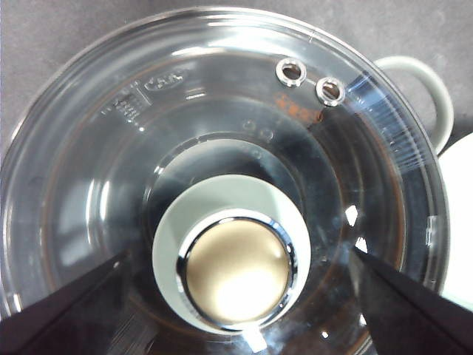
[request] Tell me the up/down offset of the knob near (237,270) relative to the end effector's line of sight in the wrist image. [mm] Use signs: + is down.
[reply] 4
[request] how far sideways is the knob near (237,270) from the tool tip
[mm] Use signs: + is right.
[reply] -3
